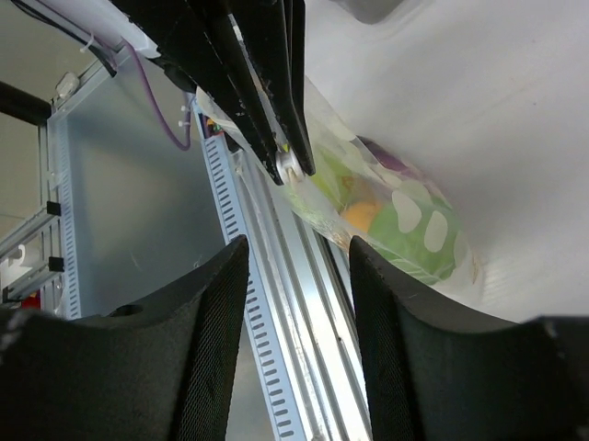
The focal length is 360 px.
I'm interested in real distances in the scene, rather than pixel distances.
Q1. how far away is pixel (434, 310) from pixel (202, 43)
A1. 11.5 centimeters or so.

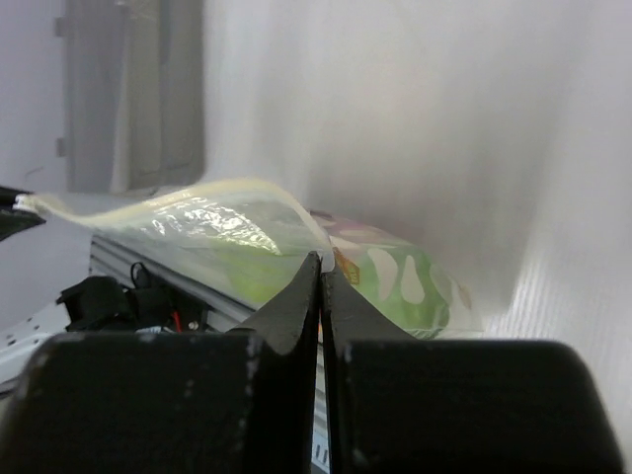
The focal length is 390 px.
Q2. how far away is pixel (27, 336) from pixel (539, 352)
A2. 61.2 centimeters or so.

